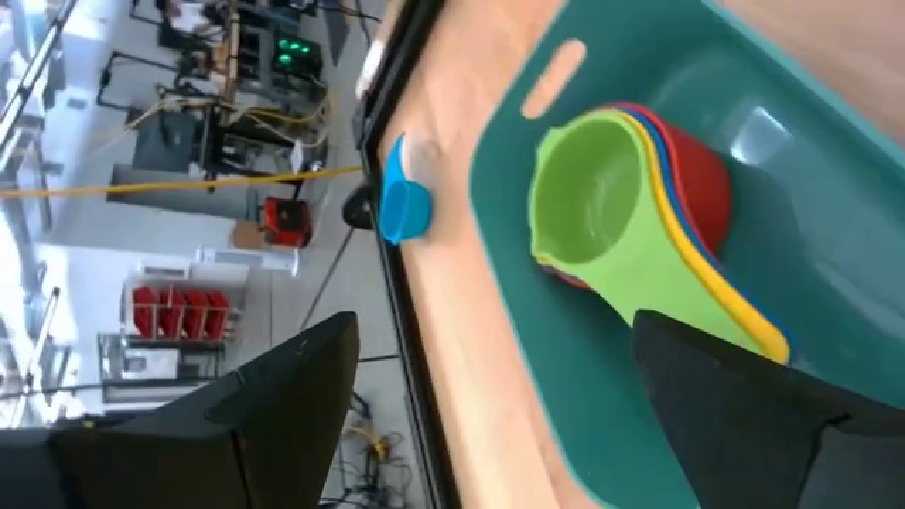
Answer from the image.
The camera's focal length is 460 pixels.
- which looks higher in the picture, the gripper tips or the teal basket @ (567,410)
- The gripper tips.
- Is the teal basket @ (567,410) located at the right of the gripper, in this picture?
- Yes.
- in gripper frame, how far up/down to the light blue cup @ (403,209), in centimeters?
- Down 6.0 centimeters.
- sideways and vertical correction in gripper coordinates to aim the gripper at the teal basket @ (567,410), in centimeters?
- Right 3.8 centimeters / down 7.4 centimeters.
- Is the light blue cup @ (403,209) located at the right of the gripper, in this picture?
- No.
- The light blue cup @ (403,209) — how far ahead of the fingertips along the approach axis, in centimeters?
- 37.3 centimeters.
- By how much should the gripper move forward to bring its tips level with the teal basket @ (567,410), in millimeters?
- 68 millimeters.
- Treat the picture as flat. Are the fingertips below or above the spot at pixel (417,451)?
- Above.
